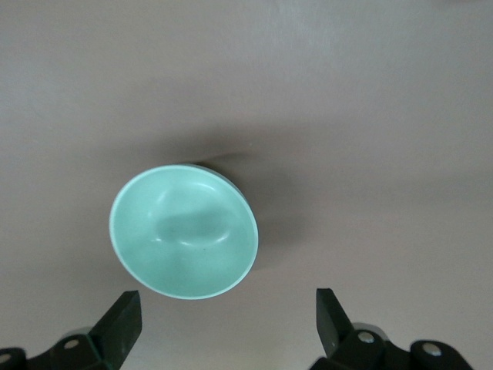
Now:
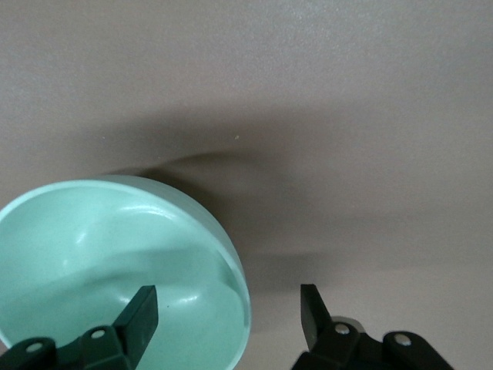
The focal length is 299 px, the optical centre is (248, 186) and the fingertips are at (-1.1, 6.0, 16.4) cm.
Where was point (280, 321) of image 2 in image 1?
[277, 263]
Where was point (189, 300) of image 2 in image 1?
[217, 244]
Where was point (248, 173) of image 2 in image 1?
[257, 165]
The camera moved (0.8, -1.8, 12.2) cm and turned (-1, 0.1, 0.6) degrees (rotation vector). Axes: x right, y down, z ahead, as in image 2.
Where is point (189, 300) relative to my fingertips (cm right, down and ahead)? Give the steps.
In image 1: (217, 244)
Lens distortion: small
Without the rotation = (217, 244) rotated by (1, -0.1, -0.6) degrees = (217, 239)
Parallax in y = 239 − 300 = -61 px
Pixels from centre = 239 − 186 = 53 px
Depth = (focal length × move down − pixels from centre × move ahead) ÷ parallax = (299 × (-1.8) − 53 × 12.2) ÷ (-61) = (-538.2 − 646.6) ÷ (-61) = -1184.8 ÷ (-61) = 19.4 cm
Right of the camera = (x − centre x) × depth ÷ focal length = (189 − 248) × 19.4 ÷ 299 = -3.8 cm
Down from the camera = (y − centre y) × depth ÷ focal length = (300 − 186) × 19.4 ÷ 299 = 7.4 cm
Offset = (right, down, depth) − fingertips = (-3.8, 7.4, 19.4) − (-1.1, 6.0, 16.4) = (-2.7, 1.4, 3.0) cm
Between the fingers? no
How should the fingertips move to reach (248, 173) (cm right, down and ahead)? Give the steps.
In image 1: (257, 165)
Lens distortion: small
Without the rotation = (257, 165) rotated by (1, -0.1, -0.6) degrees = (256, 160)
Parallax in y = 160 − 173 = -13 px
Pixels from centre = 160 − 186 = -26 px
Depth = (focal length × move down − pixels from centre × move ahead) ÷ parallax = (299 × (-1.8) − (-26) × 12.2) ÷ (-13) = (-538.2 − (-317.2)) ÷ (-13) = -221 ÷ (-13) = 17.0 cm
Right of the camera = (x − centre x) × depth ÷ focal length = (248 − 248) × 17.0 ÷ 299 = 0.0 cm
Down from the camera = (y − centre y) × depth ÷ focal length = (173 − 186) × 17.0 ÷ 299 = -0.7 cm
Offset = (right, down, depth) − fingertips = (0.0, -0.7, 17.0) − (-1.1, 6.0, 16.4) = (1.1, -6.7, 0.6) cm
Between the fingers? no
